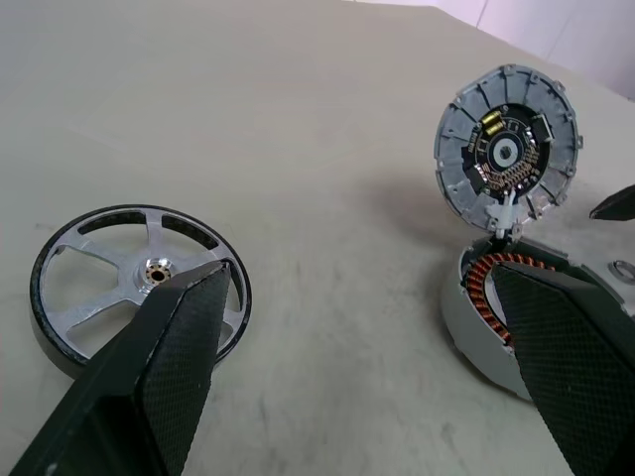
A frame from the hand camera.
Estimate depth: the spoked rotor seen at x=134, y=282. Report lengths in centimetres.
14.3
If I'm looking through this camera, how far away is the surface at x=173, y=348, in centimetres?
6.7
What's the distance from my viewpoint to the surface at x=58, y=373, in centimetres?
13.4
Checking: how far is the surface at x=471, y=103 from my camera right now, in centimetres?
18.9
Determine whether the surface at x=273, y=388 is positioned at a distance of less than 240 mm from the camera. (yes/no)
yes
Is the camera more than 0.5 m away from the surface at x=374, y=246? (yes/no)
no
